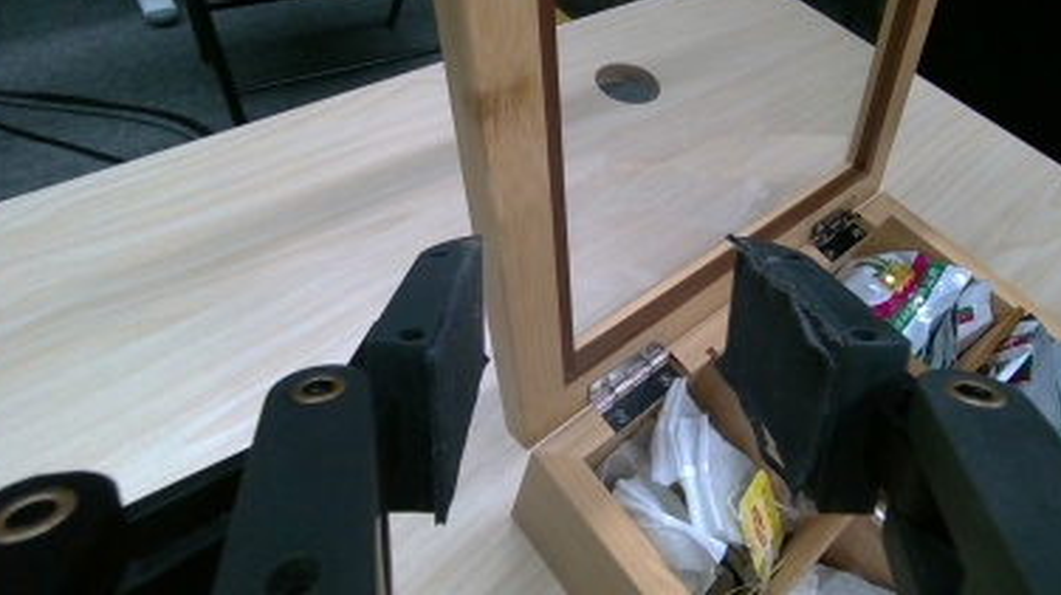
Determine the physical width of the hinge seen at column 622, row 393. 0.6 in
